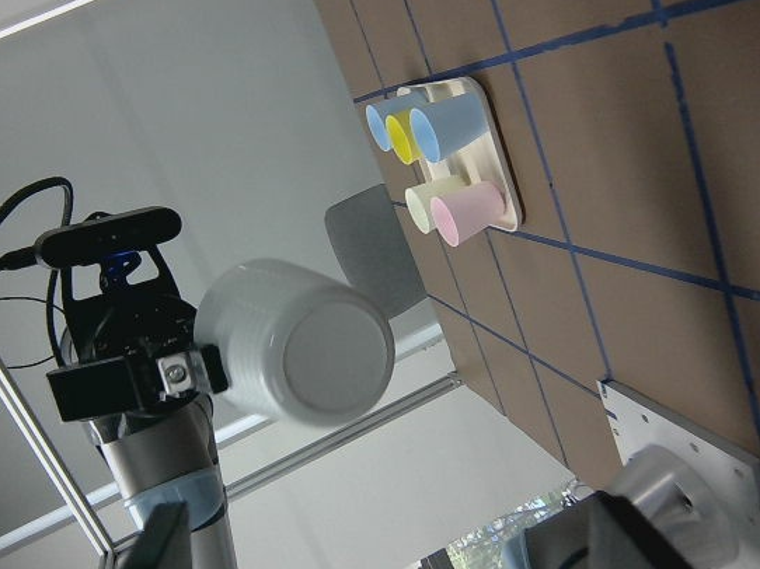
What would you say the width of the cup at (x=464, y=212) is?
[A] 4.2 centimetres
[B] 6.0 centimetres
B
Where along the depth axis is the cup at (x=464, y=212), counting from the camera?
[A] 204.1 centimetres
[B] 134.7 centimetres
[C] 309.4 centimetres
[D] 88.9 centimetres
D
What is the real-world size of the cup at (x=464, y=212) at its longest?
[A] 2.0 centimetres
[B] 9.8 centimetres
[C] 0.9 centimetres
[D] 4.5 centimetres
B
